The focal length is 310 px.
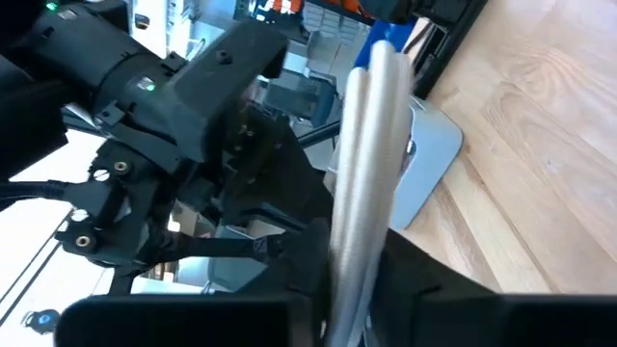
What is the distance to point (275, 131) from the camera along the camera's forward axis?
6.64 inches

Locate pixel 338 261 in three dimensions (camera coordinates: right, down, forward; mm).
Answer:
(7, 21, 77)

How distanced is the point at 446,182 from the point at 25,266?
3.238 metres

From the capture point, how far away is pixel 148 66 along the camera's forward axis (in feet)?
0.565

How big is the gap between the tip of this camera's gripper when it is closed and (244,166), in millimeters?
70

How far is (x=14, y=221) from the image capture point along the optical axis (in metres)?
2.598

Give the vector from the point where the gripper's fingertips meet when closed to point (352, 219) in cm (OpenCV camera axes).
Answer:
(0.0, -0.8, -3.4)

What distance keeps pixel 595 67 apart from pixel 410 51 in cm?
37.5

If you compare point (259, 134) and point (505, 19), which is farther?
point (505, 19)

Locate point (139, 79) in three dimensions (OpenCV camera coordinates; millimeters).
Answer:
(-93, -52, 168)

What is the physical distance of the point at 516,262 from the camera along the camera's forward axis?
0.955ft

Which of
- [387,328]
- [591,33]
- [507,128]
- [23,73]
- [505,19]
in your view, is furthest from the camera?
[505,19]

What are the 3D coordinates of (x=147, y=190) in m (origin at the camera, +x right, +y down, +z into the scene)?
(-0.085, 0.008, 0.161)

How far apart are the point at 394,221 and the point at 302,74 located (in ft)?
10.240

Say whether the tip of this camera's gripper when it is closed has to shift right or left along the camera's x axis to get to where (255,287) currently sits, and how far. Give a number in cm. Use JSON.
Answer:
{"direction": "left", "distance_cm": 2.1}

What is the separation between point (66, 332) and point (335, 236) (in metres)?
0.055

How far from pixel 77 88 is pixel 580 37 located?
0.405 metres

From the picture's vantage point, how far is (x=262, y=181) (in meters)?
0.170

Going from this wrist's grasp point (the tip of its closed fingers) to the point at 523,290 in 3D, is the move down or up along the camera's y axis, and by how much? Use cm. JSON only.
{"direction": "down", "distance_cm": 8.5}

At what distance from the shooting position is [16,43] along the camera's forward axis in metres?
0.163

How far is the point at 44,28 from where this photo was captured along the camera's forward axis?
167 mm

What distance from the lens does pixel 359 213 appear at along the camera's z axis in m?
0.074

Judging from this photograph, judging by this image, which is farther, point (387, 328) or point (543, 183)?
point (543, 183)

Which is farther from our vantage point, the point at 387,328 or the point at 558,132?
the point at 558,132

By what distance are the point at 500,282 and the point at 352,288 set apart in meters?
0.297

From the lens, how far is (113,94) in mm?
167

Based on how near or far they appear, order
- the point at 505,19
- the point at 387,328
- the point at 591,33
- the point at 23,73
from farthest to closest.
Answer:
the point at 505,19 > the point at 591,33 > the point at 23,73 > the point at 387,328
